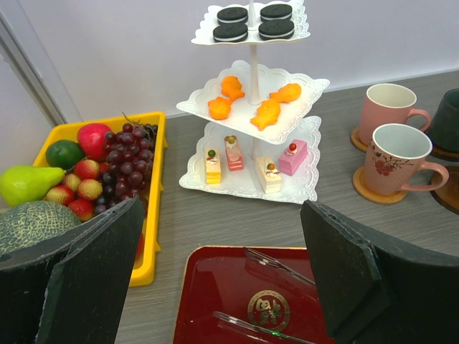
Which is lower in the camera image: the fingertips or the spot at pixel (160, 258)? The spot at pixel (160, 258)
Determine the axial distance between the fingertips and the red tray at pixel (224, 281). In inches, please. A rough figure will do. 2 inches
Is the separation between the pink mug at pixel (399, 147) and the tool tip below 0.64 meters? Yes
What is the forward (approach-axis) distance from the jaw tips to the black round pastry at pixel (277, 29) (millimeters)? 281 millimeters
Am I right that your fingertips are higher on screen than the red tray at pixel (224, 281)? Yes
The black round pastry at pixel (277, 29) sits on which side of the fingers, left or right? Right
